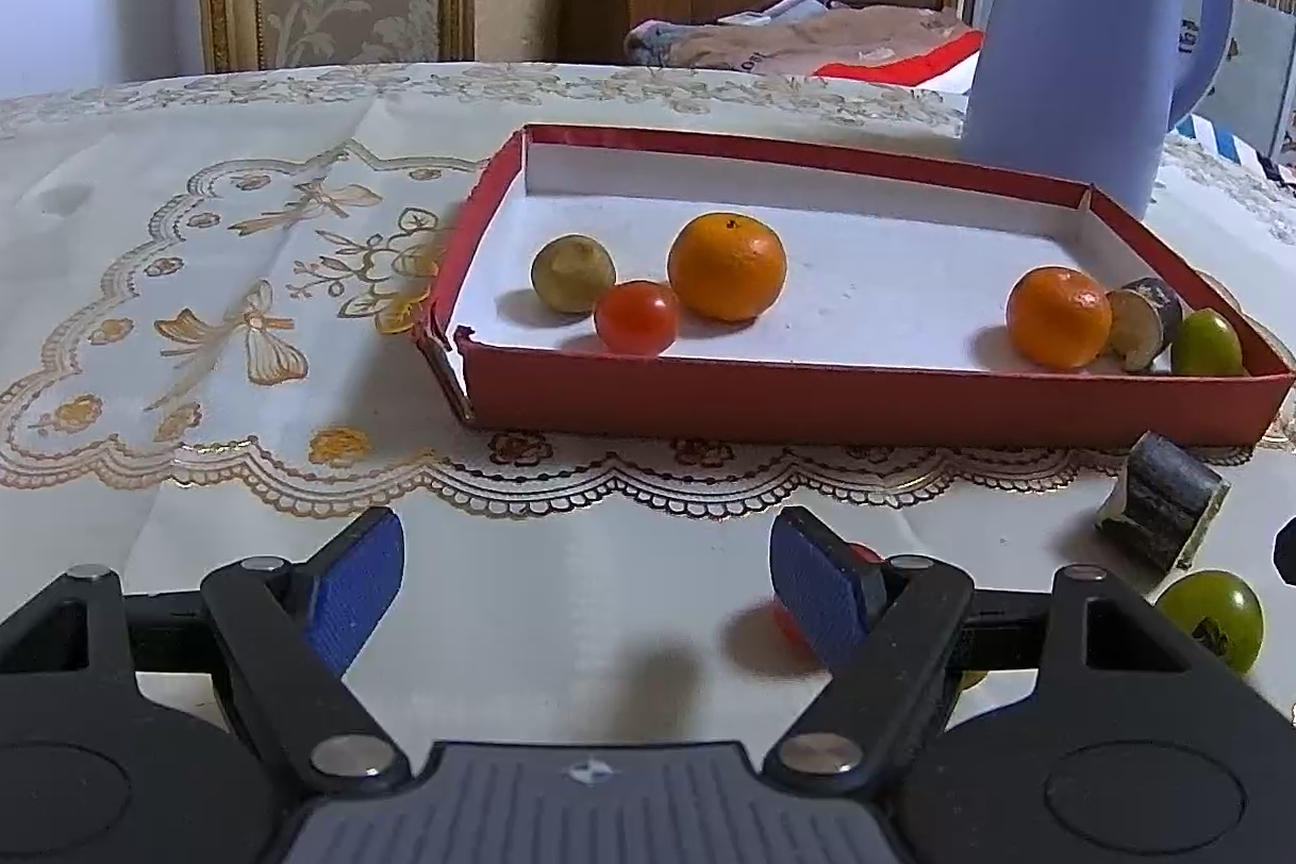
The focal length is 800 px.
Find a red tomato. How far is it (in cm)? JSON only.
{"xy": [640, 311], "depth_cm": 25.4}
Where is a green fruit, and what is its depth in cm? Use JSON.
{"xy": [575, 268], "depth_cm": 27.2}
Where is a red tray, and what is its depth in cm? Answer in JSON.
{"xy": [882, 339], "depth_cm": 28.5}
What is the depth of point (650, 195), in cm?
37.9
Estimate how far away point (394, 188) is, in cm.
38.5
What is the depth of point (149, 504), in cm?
19.1
